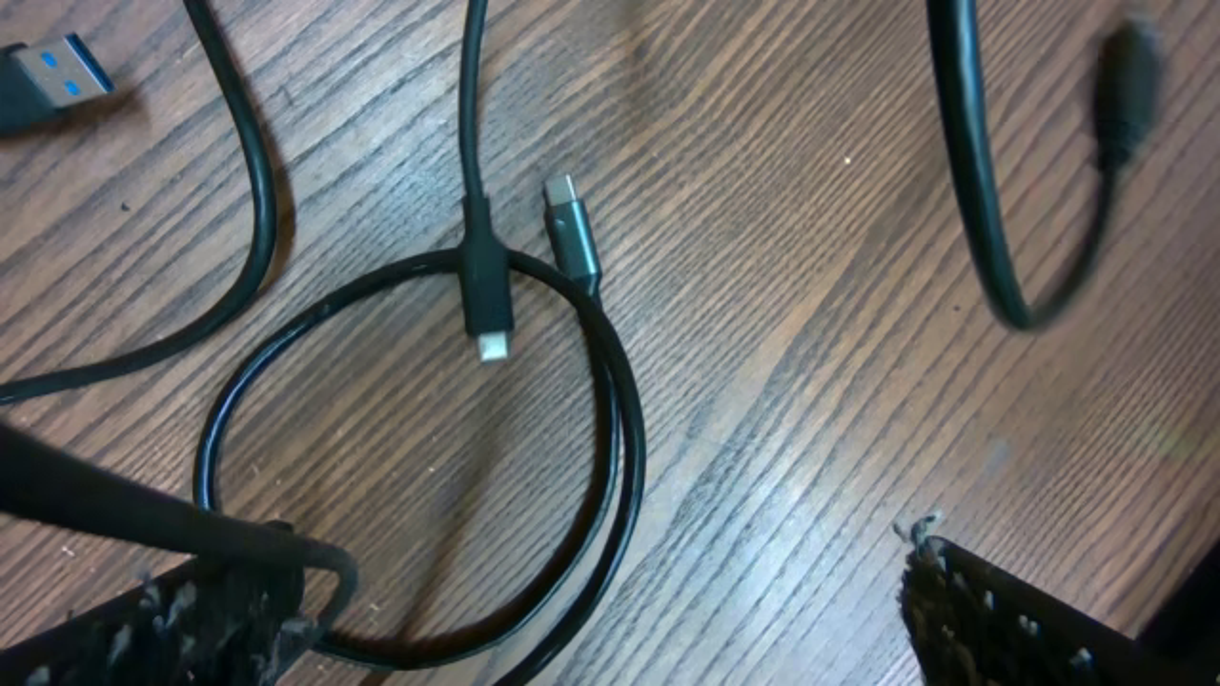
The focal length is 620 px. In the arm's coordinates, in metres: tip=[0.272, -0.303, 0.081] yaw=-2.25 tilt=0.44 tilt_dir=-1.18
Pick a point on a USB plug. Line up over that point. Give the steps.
USB plug: pixel (52, 75)
Going straight down, the gripper lands at: (541, 437)
Gap right in the image: about -0.111 m
Gap up in the image: about 0.089 m
Image right, in the arm's axes = (cos(yaw), sin(yaw)) = (cos(-2.25), sin(-2.25)) = (-0.628, -0.778)
Image up, in the arm's axes = (-sin(yaw), cos(yaw)) = (0.778, -0.628)
Move = gap right * image right + gap up * image up = -0.111 * (-0.628, -0.778) + 0.089 * (0.778, -0.628) = (0.139, 0.030) m
Goal = tip + move = (0.272, -0.303) + (0.139, 0.030) = (0.411, -0.273) m
Distance to move = sqrt(0.139^2 + 0.030^2) = 0.142 m
Lined up before the move (within 0.02 m)? 0.142 >= 0.02, so no
